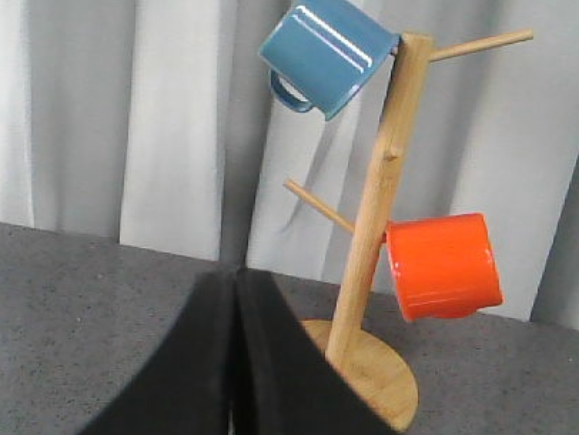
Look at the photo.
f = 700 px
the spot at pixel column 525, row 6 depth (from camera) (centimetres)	57.3
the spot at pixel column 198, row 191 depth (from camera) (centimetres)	67.5
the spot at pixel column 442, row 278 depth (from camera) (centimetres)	50.0
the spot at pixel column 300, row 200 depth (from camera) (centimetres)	67.6
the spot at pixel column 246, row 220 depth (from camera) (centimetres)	72.0
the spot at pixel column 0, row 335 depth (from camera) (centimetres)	56.6
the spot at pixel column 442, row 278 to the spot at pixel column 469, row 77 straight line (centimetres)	21.8
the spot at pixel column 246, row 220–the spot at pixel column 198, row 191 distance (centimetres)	6.8
